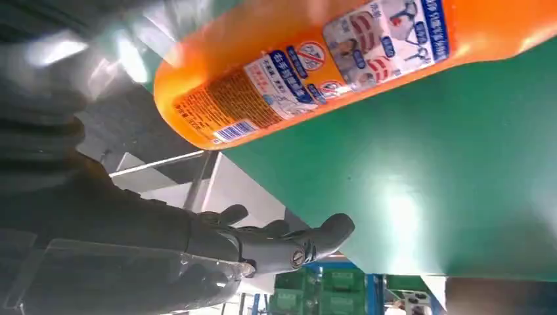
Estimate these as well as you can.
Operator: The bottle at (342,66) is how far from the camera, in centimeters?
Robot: 14.7 centimeters.
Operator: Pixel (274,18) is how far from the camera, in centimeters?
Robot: 14.1 centimeters.
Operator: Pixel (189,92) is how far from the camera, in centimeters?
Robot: 17.9 centimeters.
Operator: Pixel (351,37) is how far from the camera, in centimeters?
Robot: 13.6 centimeters.
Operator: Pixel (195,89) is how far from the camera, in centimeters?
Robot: 17.6 centimeters.
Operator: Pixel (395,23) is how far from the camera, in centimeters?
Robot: 12.9 centimeters.
